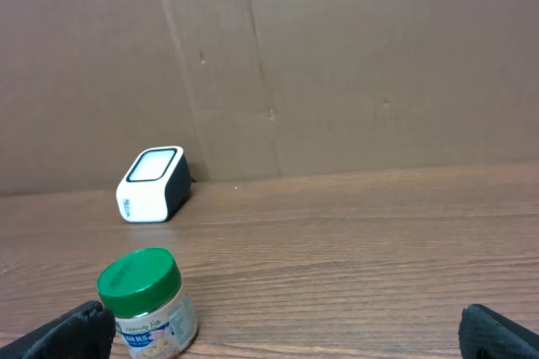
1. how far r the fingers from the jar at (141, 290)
around 8.8 inches
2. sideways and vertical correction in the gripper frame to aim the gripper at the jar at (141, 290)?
left 4.8 inches, down 4.5 inches
